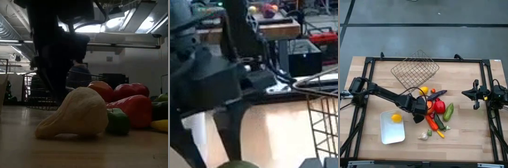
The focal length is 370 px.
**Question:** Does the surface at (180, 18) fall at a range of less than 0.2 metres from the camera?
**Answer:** no

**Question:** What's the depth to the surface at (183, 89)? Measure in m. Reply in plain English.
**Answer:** It's about 0.345 metres away.

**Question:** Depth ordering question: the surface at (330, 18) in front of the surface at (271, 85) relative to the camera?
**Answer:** no

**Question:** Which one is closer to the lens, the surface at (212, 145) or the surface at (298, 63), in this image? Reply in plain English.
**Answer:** Closer: the surface at (212, 145)

